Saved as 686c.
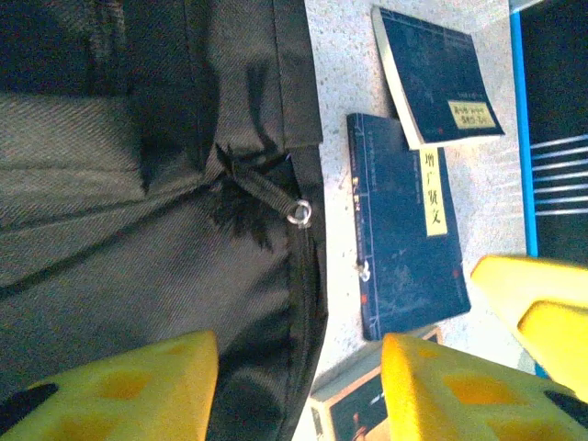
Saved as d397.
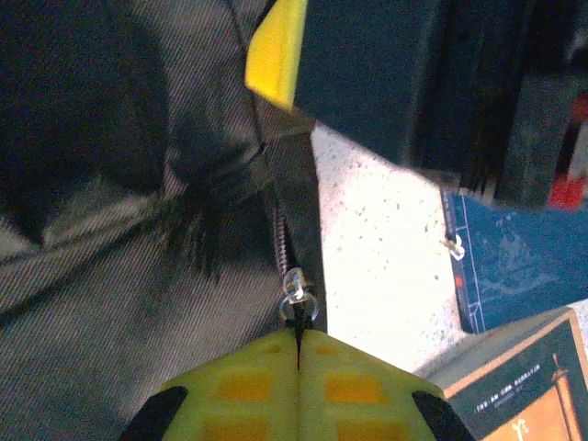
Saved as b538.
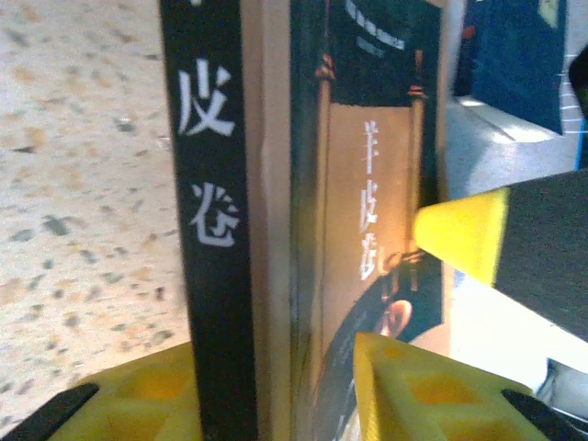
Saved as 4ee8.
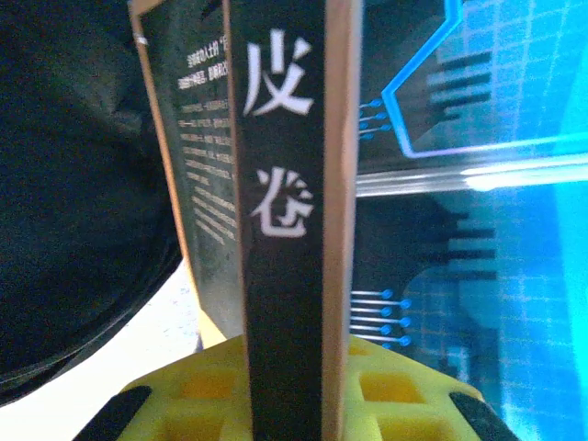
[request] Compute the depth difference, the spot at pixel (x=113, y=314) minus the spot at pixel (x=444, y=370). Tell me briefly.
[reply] Around -46.2cm, I think.
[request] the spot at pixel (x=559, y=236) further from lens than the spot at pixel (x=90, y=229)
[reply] yes
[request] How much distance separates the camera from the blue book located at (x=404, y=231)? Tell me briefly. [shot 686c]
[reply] I'd estimate 31.2cm.
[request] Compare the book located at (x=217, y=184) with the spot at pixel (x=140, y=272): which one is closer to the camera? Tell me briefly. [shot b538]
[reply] The book located at (x=217, y=184), by the look of it.
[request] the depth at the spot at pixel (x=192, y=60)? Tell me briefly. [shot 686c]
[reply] Roughly 15.5cm from the viewpoint.
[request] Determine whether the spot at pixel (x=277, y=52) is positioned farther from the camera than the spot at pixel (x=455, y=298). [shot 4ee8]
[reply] no
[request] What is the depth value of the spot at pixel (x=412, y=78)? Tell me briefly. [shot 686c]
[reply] Looks like 32.7cm.
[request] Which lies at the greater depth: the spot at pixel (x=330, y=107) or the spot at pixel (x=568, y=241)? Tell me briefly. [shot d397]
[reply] The spot at pixel (x=568, y=241) is further.
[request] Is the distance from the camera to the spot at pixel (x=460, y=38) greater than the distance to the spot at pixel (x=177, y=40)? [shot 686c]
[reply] yes
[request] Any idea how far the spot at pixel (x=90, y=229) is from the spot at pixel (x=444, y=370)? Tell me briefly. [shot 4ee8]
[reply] approx 67.3cm
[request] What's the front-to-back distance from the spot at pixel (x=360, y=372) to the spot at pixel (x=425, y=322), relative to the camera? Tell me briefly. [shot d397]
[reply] The gap is 15.0cm.
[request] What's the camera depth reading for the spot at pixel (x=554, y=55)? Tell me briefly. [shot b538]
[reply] I'd estimate 26.0cm.
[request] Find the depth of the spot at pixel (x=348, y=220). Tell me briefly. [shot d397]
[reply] Approximately 20.0cm.
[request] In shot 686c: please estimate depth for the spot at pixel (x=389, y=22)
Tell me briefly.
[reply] It's 32.2cm away.
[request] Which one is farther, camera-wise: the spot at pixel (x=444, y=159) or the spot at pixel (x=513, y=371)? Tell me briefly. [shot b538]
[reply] The spot at pixel (x=513, y=371), I'd say.
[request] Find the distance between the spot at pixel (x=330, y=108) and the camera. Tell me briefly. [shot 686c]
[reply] 28.1cm from the camera.
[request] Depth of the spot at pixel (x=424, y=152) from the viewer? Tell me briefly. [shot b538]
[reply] Looks like 15.3cm.
